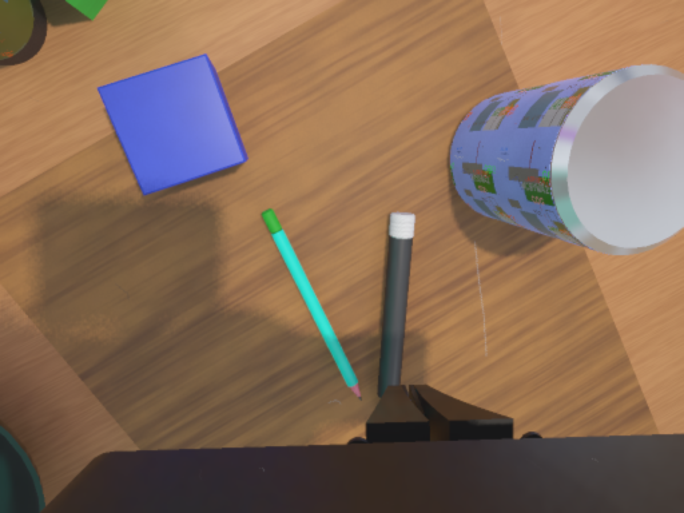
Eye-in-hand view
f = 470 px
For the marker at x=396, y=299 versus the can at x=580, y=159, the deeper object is the marker.
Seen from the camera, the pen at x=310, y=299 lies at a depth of 28.1 cm.
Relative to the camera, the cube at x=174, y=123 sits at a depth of 20.9 cm.
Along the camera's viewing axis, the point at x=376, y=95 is 26.8 cm out.
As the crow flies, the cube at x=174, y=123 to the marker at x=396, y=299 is 15.5 cm.
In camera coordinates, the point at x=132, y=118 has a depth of 20.6 cm.
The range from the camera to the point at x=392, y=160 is 27.8 cm.
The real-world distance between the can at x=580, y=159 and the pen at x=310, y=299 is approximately 16.2 cm.
